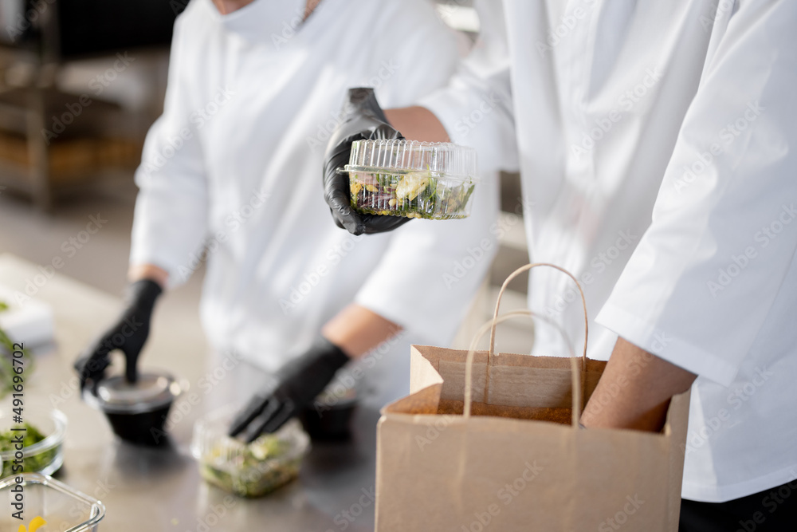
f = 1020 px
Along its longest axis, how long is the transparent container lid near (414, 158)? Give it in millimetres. I'd put the transparent container lid near (414, 158) at 131 mm.
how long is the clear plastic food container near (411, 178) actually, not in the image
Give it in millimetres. 138 mm, roughly.
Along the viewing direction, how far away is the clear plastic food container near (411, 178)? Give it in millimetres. I'd say 1045 mm.
